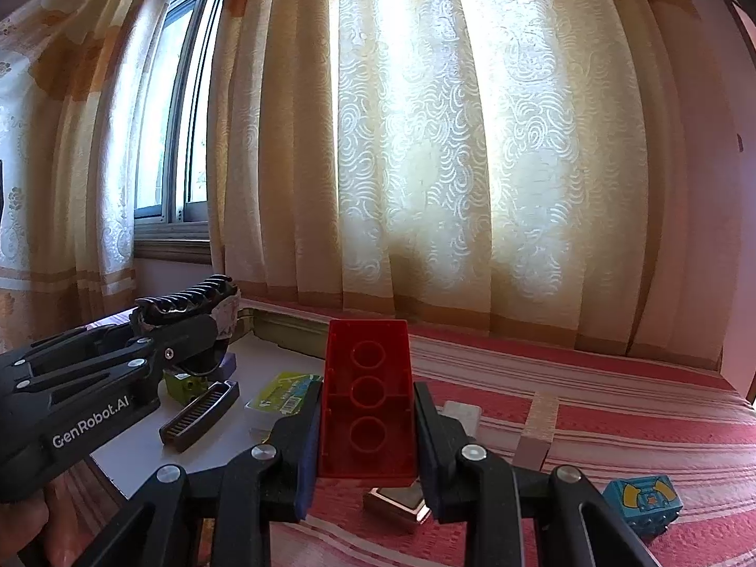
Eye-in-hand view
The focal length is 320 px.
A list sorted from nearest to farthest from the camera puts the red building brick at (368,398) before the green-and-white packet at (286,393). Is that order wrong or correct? correct
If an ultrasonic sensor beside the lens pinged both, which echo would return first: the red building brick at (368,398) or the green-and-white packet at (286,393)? the red building brick
